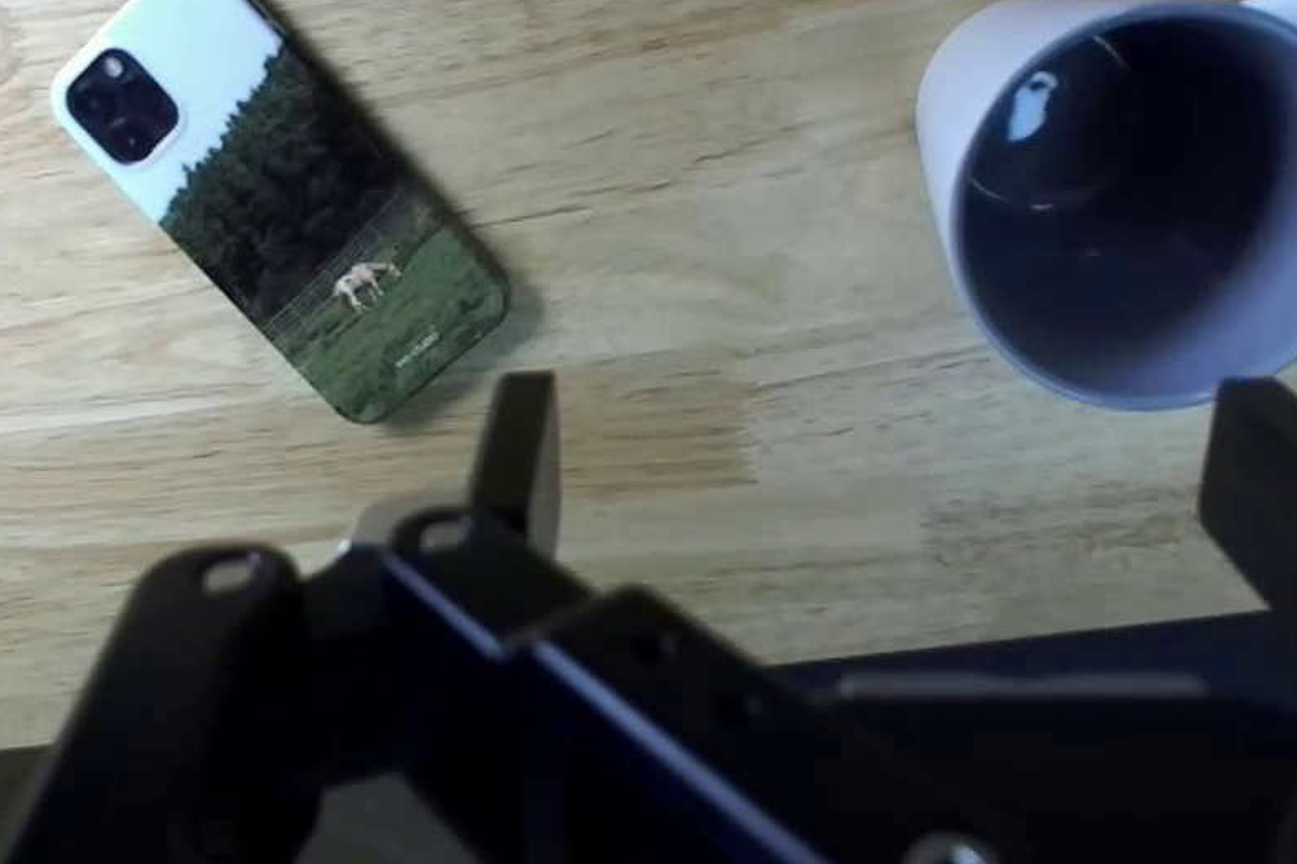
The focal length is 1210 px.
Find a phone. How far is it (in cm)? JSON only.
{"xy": [204, 109], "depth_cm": 37.6}
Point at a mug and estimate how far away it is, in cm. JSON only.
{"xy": [1152, 139], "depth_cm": 34.7}
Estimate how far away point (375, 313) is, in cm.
39.0
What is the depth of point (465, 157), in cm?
38.2
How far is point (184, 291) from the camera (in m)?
0.405
